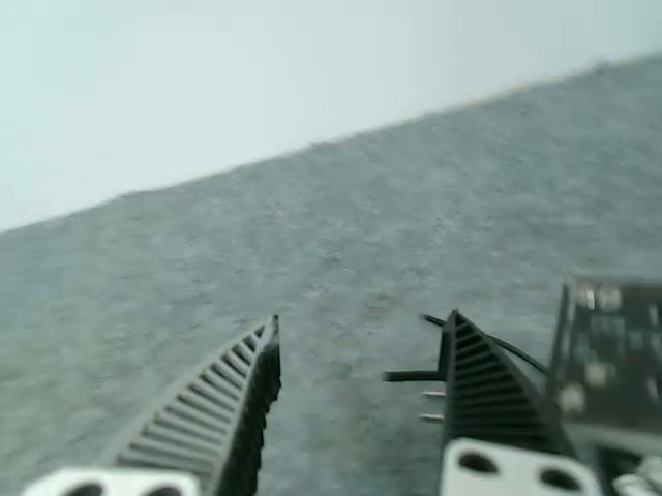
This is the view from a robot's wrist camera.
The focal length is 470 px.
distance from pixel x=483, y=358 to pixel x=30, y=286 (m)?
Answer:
Just about 0.399 meters.
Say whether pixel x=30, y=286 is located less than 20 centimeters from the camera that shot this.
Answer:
Nope.
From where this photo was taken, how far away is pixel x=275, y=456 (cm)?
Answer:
That's 23.8 centimeters.
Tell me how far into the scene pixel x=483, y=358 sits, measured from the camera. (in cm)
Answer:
It's 10.6 centimeters away.
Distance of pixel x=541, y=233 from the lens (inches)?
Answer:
It's about 12.6 inches away.
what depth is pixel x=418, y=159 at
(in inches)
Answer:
16.2 inches or so.
